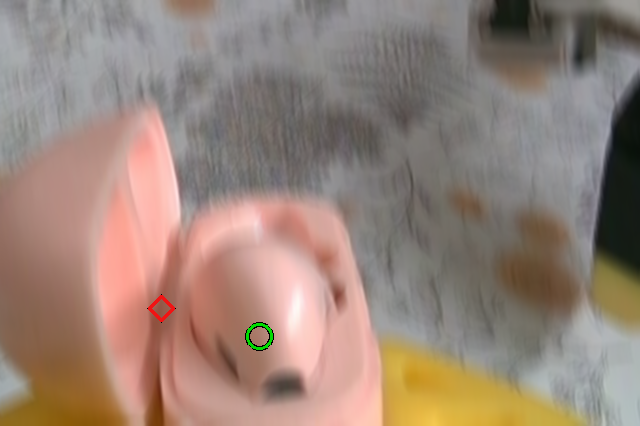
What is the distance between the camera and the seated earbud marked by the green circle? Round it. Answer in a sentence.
From the look of it, the seated earbud marked by the green circle is 6 centimetres from the camera.

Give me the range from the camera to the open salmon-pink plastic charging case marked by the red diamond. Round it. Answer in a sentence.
The image puts the open salmon-pink plastic charging case marked by the red diamond at a depth of 7 centimetres.

